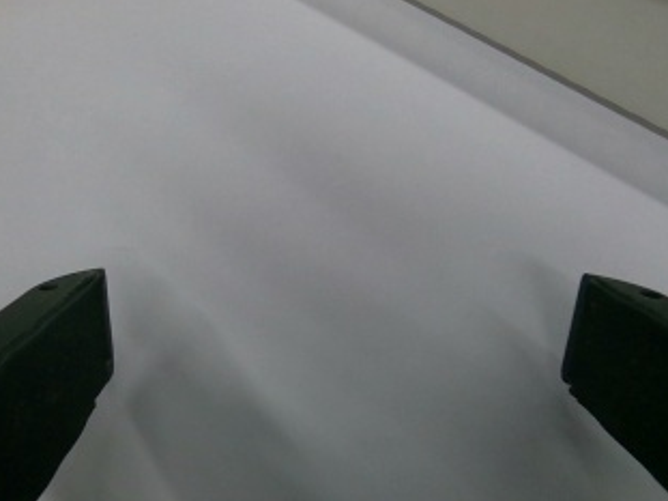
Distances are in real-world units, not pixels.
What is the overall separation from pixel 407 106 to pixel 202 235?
0.067m

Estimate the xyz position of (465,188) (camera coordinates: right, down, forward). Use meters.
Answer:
(0.033, -0.016, 0.124)

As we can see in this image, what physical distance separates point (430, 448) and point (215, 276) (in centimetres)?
6.1

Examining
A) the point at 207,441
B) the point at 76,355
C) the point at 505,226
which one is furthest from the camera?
the point at 505,226

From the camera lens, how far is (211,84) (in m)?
0.133

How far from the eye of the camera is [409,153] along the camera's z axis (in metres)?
0.127

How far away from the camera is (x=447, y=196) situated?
4.84 inches

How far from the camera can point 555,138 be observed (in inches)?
5.18

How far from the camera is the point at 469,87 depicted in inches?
5.39

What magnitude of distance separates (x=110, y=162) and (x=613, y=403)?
0.123m

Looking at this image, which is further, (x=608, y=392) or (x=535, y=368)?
(x=535, y=368)

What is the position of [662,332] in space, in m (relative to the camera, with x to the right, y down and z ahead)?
(0.046, 0.011, 0.070)

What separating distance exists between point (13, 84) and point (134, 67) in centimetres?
3.6

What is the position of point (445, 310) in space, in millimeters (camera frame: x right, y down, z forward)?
(26, 14, 111)

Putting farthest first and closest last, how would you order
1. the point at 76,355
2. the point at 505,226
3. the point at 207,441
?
the point at 505,226
the point at 207,441
the point at 76,355

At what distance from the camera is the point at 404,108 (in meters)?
0.133

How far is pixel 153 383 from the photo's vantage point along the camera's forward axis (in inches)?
3.98

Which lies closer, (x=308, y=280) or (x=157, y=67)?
(x=308, y=280)

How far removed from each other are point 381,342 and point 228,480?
1.72 inches

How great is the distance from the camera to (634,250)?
0.120m

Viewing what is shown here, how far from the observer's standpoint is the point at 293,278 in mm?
112
